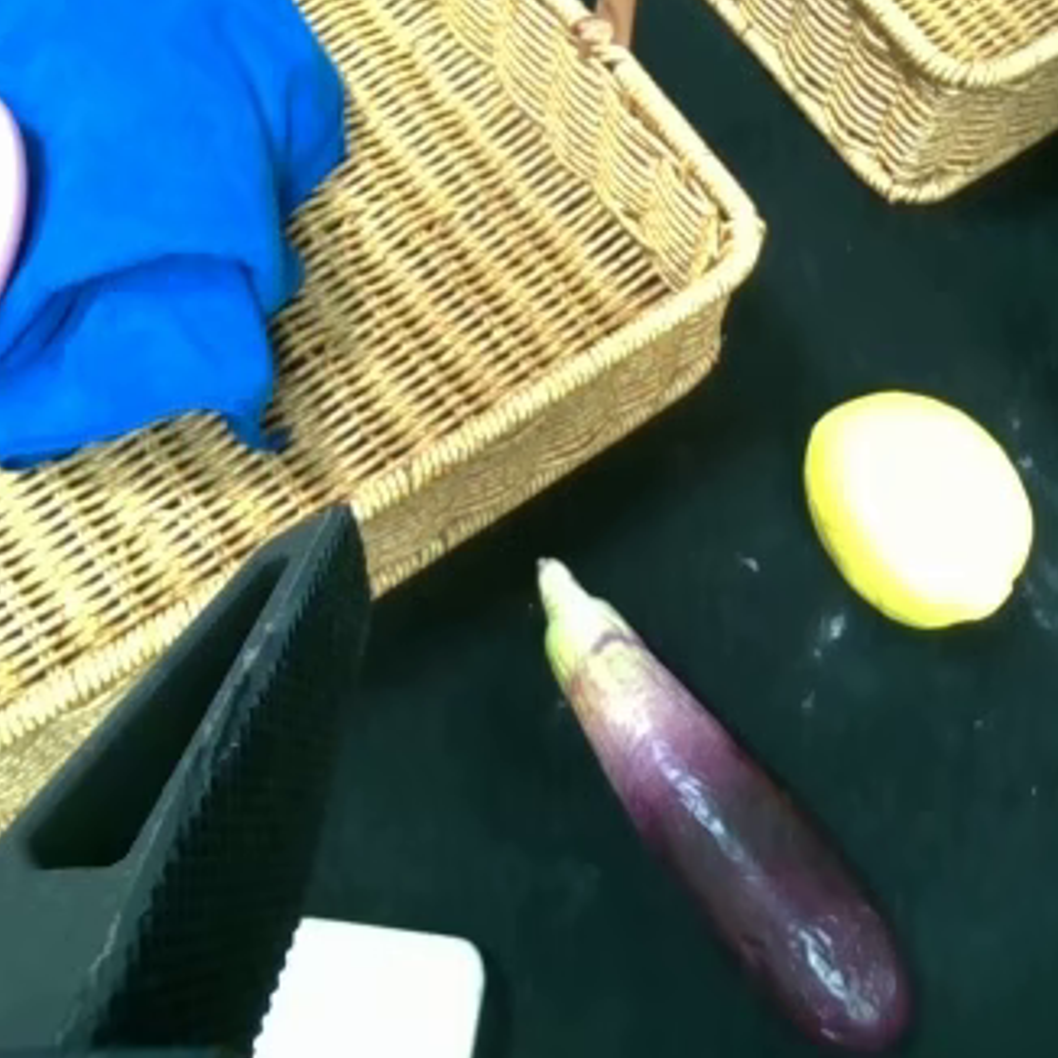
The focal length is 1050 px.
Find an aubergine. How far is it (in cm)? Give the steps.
Pixel: (722, 822)
Edges: (543, 606), (898, 1041)
Size in the image = √((898 − 543)² + (1041 − 606)²) = 561 px
Real size ≈ 16.3 cm
Depth = focal length × real size / size in the image = 1050 × 16.3 / 561 = 30.5 cm
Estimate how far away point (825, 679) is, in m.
0.35
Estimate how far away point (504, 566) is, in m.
0.35
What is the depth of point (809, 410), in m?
0.39
